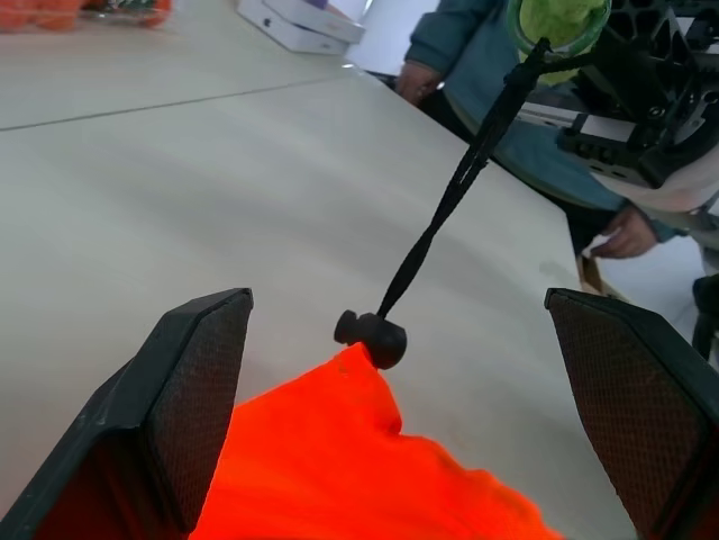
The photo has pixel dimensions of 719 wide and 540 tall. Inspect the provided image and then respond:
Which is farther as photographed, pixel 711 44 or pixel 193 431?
pixel 711 44

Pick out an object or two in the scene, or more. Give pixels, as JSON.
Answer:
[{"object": "taut black cord", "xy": [451, 203]}, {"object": "cord stopper", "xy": [371, 334]}]

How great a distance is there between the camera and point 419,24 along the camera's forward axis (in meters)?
0.78

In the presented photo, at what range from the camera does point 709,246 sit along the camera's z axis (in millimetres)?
248

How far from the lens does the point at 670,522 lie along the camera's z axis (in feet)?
0.20

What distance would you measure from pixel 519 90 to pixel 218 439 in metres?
0.12

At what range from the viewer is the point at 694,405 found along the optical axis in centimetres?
5.8

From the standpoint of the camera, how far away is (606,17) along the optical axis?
117 millimetres

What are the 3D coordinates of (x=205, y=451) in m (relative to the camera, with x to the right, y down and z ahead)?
(-0.025, 0.030, 0.073)

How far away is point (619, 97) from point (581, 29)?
4.4cm

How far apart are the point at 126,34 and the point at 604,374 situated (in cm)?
43.1

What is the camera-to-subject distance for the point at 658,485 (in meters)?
0.06

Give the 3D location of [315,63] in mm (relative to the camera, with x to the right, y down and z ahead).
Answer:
(-59, -289, 608)

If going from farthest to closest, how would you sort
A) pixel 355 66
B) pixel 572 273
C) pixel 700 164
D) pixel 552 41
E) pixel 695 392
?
pixel 355 66 > pixel 572 273 > pixel 700 164 > pixel 552 41 > pixel 695 392

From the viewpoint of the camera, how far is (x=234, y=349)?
0.09 metres

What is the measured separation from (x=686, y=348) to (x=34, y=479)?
0.09 metres

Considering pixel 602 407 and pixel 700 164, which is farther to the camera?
pixel 700 164

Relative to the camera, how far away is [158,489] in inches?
2.40
